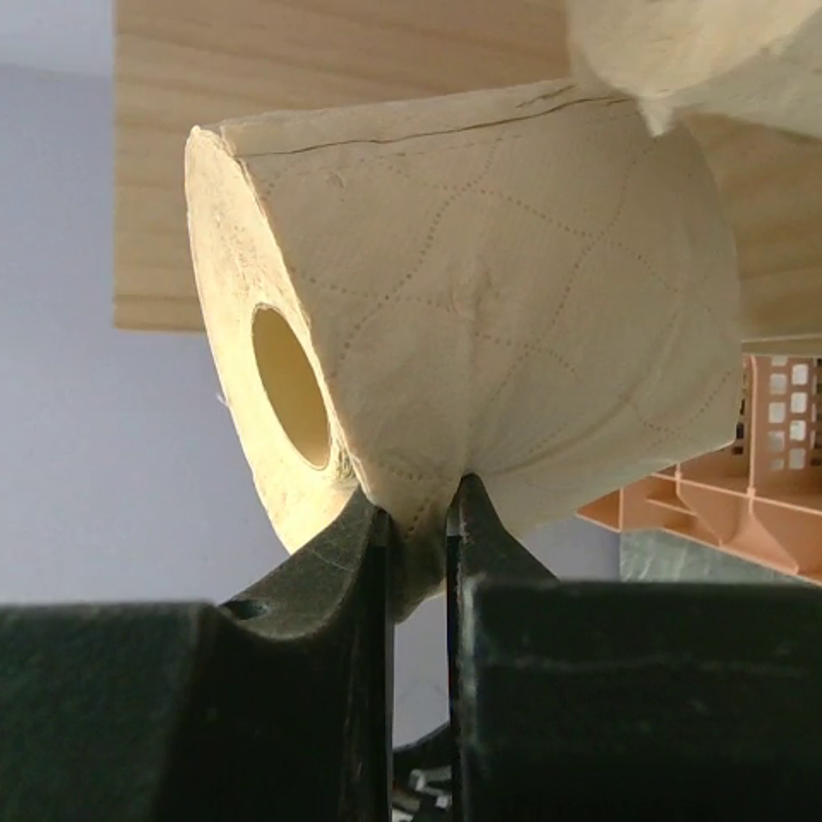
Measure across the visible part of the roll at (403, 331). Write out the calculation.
True span ≈ 14.2 cm
Endpoints: (212, 354), (738, 292)
Span in the image = √((738 - 212)² + (354 - 292)²) = 530 px
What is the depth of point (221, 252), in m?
0.159
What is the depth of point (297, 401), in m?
0.170
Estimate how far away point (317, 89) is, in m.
0.244
